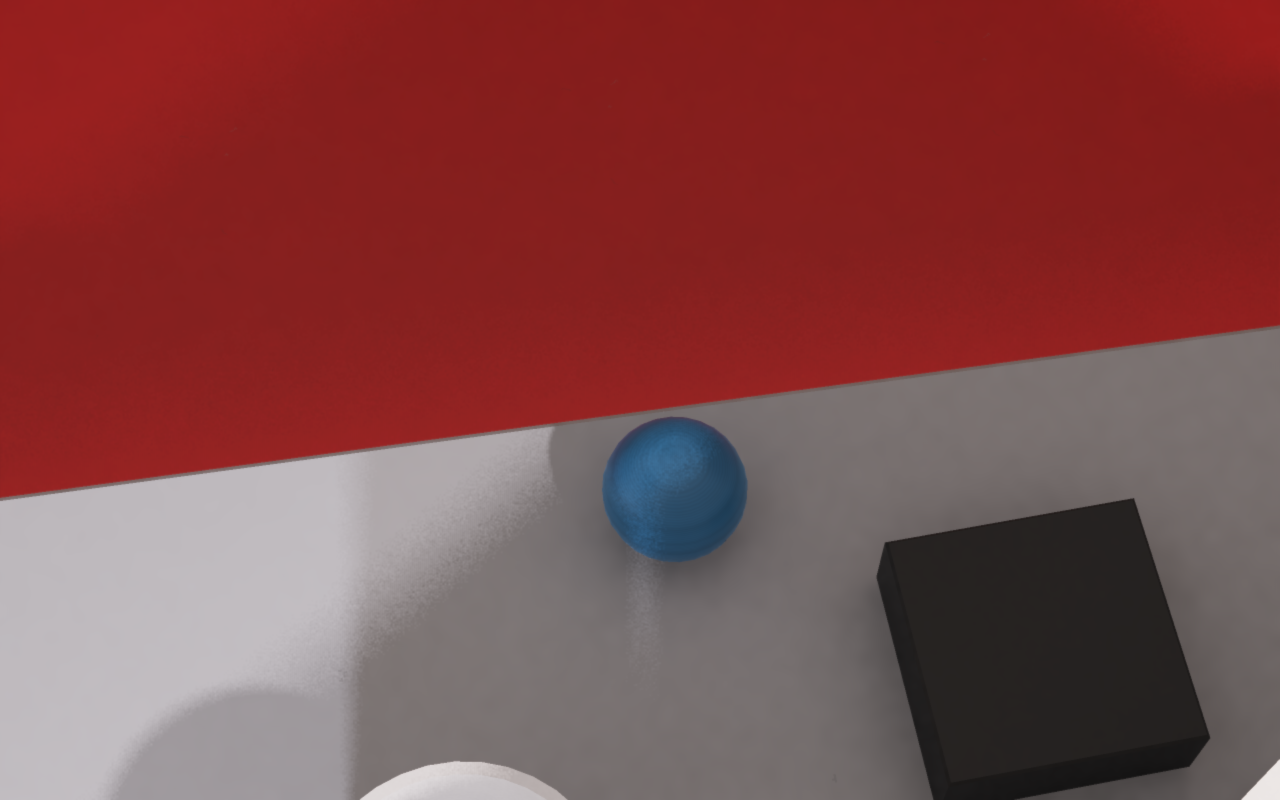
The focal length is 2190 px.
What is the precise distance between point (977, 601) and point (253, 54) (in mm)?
973

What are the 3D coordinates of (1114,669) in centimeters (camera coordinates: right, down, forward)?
(12.3, 7.0, 56.9)

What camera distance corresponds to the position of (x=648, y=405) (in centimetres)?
132.6

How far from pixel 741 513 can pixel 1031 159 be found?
0.861 meters

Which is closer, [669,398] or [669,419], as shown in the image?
[669,419]

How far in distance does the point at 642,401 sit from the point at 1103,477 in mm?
717

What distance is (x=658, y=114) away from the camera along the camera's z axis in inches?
55.95

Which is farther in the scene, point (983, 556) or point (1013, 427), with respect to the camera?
point (1013, 427)

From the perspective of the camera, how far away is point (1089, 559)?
58.3 centimetres

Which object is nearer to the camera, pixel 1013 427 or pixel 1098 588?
pixel 1098 588

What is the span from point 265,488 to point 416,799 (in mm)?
142

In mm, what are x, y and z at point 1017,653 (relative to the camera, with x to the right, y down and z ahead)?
(98, 66, 571)

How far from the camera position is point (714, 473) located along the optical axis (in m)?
0.583

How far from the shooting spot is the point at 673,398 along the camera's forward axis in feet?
4.358

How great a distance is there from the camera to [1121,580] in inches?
22.84

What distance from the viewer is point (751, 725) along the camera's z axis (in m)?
0.590

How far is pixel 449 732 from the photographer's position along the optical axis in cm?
58.9

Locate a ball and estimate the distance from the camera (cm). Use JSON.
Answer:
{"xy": [674, 489], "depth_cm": 57.9}
